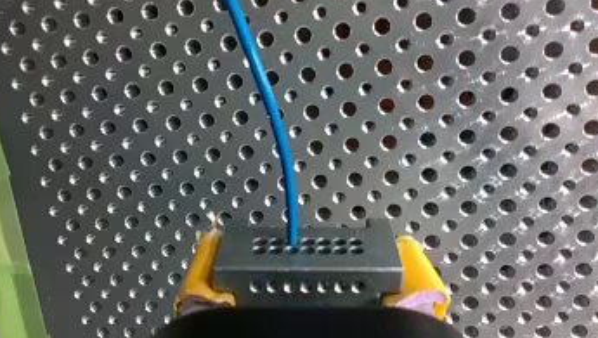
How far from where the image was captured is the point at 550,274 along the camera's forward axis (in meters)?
0.294

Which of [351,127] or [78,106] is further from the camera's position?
[78,106]

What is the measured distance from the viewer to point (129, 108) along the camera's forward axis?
300 millimetres

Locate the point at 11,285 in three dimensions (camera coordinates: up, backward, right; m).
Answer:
(-0.079, -0.357, -0.196)

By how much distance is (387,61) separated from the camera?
0.272 metres

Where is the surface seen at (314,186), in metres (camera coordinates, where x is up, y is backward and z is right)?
(-0.010, -0.298, 0.009)

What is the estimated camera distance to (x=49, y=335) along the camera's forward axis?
1.203 ft

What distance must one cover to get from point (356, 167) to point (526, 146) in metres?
0.090

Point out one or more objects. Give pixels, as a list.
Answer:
- connector [307, 259]
- blue cable [273, 103]

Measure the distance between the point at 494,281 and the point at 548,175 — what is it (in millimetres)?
68

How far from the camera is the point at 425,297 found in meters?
0.105

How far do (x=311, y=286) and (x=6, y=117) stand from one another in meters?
0.279

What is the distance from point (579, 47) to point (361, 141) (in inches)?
4.50

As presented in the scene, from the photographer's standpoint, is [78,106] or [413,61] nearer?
[413,61]

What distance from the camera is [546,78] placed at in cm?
25.9

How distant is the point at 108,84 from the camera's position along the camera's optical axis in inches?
11.69

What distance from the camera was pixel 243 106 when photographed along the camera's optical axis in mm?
289
